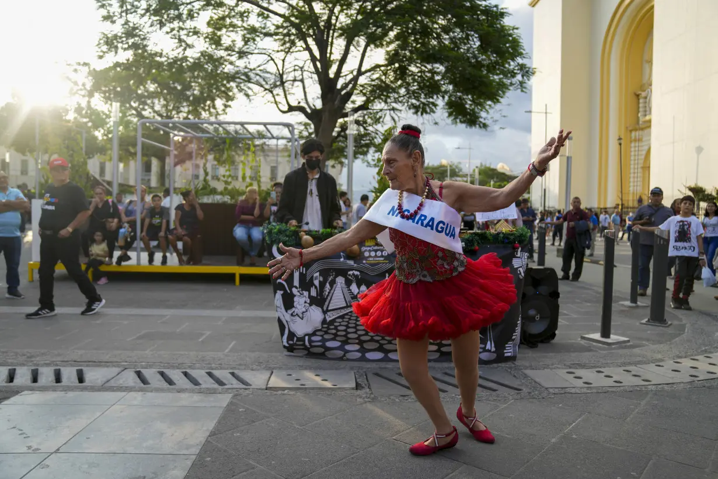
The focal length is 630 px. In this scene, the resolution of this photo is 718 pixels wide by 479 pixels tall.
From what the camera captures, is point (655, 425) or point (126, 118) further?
point (126, 118)

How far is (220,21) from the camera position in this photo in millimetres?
19016

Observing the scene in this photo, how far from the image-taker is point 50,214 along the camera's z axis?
7238 mm

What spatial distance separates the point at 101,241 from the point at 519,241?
804 cm

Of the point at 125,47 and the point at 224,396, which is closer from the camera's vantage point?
the point at 224,396

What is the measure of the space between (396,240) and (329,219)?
3.88m

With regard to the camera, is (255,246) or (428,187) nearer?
(428,187)

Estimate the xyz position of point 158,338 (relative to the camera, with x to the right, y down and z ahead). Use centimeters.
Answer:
(-200, 99, 629)

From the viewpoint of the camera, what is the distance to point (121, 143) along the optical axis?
4247cm

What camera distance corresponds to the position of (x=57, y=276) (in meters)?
11.7

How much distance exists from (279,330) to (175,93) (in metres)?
15.3

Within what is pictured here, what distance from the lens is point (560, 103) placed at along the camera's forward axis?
51562mm

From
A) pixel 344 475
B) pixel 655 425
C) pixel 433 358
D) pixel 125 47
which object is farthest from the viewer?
pixel 125 47

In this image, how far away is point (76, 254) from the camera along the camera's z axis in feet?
24.3

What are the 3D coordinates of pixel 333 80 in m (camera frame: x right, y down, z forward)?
(-0.80, -4.97, 19.80)

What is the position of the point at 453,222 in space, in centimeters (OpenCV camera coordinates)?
(50, -9, 335)

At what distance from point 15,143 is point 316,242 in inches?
2058

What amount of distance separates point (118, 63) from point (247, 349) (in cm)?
1551

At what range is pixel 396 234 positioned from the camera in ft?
11.2

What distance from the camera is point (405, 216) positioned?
3316 mm

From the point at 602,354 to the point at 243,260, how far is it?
7.44 m

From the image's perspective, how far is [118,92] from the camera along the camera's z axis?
20625 mm

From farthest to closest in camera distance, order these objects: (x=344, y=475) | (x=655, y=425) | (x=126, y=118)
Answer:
(x=126, y=118) → (x=655, y=425) → (x=344, y=475)
